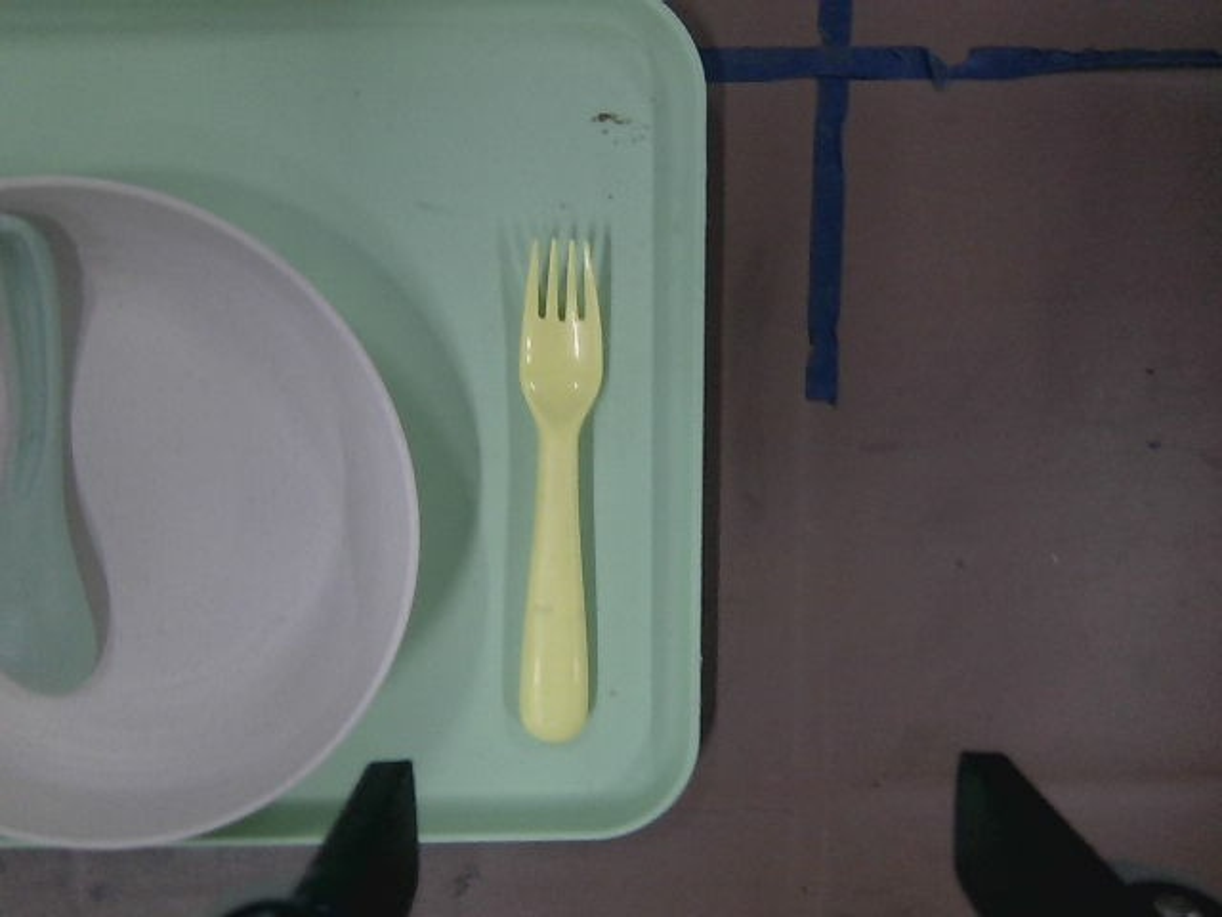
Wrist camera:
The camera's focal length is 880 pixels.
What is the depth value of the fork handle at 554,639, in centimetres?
It's roughly 28.2 centimetres from the lens.
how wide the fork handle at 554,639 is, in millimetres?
I'd say 18 millimetres.
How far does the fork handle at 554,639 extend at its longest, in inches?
Best guess, 4.0 inches.
